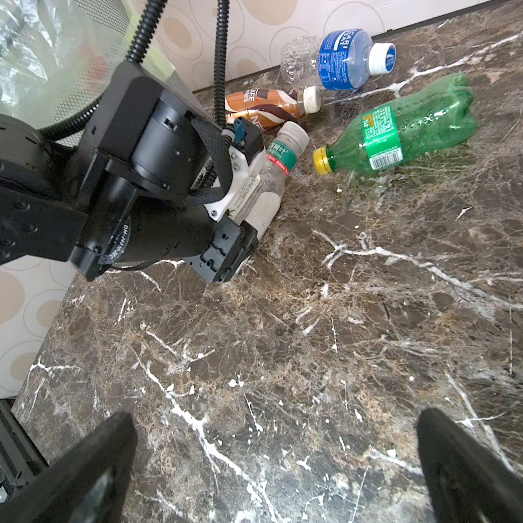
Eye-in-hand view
The estimated depth of the green bottle at x=410, y=123 from the camera is 284 mm.
To grasp the green bottle at x=410, y=123, the gripper must open about 62 mm.
Depth-wise, of the blue-labelled bottle at x=342, y=59 and the brown coffee bottle at x=266, y=101, the nearer is the blue-labelled bottle.
